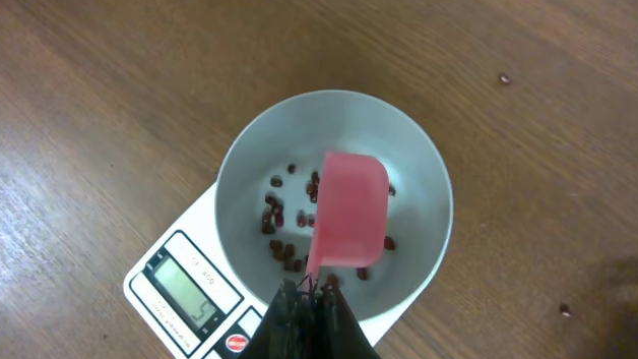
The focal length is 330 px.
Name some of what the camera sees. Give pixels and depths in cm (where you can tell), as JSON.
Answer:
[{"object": "bowl", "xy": [400, 137], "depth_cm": 18.5}, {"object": "pink scoop", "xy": [347, 224]}]

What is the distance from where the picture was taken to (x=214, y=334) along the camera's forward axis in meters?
0.217

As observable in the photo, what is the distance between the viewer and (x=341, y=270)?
0.654ft

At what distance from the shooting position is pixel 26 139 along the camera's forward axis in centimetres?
27.7

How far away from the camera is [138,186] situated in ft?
0.861

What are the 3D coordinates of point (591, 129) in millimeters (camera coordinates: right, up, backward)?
(214, 39, -258)

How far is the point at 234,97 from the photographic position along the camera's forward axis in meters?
0.278

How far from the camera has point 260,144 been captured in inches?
7.45

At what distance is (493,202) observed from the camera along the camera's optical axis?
24.7 centimetres

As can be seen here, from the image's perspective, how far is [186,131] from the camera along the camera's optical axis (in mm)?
272

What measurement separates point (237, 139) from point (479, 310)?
0.653 ft

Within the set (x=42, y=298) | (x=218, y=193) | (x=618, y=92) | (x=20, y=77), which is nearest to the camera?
(x=218, y=193)

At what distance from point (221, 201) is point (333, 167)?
7.7 centimetres

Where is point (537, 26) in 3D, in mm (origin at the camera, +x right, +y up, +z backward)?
(188, 131, -282)

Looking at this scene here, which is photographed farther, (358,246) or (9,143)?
(9,143)

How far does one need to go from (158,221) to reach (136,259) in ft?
0.107

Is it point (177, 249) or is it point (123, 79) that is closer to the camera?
point (177, 249)

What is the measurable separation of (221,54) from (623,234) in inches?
13.51
